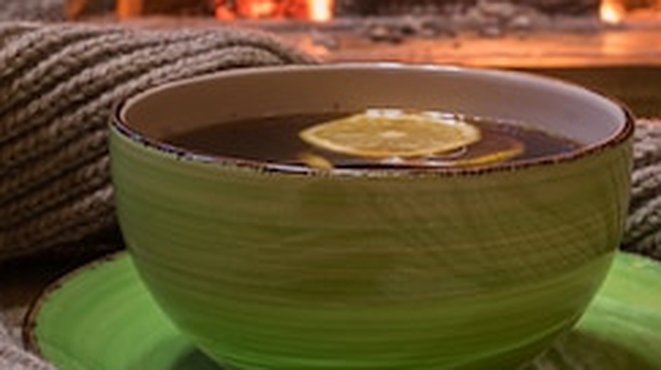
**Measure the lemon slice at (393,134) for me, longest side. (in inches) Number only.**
1.7

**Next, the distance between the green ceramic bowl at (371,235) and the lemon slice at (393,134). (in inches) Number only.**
1.9

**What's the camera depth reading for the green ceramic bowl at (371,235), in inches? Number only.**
24.9

